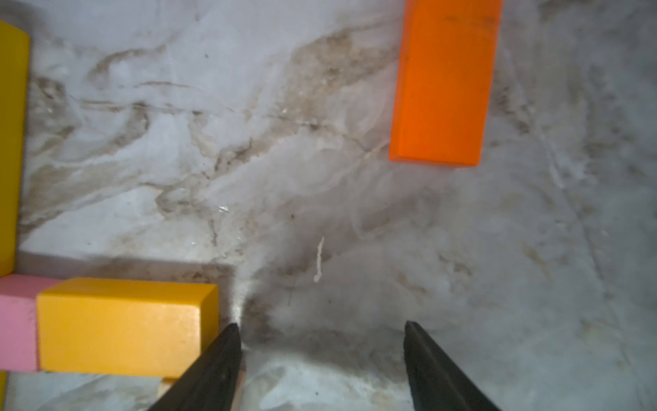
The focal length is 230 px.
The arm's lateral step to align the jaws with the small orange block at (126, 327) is 7 cm left.
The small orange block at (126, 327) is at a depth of 8 cm.
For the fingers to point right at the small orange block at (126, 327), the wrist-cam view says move up.
